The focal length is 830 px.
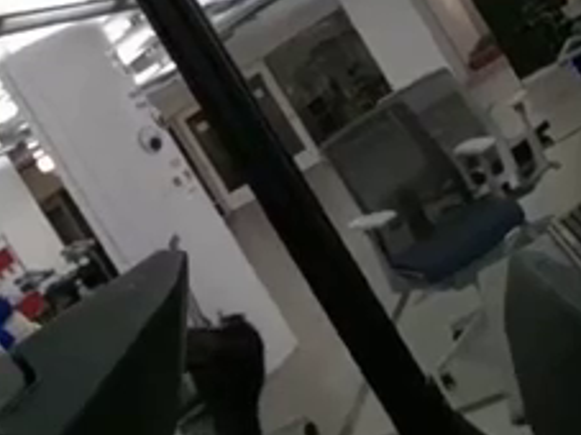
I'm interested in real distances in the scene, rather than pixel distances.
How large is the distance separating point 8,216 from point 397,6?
275.8cm

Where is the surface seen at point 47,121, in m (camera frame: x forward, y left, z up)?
(3.690, 1.094, 0.435)

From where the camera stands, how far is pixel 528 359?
3.95 inches

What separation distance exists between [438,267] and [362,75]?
2.15 m

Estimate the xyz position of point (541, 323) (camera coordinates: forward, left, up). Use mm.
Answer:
(96, -28, -12)

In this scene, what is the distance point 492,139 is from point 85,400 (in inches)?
141.20

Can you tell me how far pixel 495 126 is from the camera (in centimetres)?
356.6

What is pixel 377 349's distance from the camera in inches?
27.38

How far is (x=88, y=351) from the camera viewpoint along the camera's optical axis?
7.7cm

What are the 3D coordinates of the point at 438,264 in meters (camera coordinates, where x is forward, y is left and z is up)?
(3.213, -0.563, -0.173)

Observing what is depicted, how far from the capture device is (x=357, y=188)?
348.5cm

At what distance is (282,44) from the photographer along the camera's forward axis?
5.05 metres

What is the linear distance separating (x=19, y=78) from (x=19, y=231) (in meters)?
1.73

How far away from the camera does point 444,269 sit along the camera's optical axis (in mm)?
3219

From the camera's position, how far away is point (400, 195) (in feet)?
11.38

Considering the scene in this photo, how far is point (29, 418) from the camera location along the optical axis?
65 millimetres
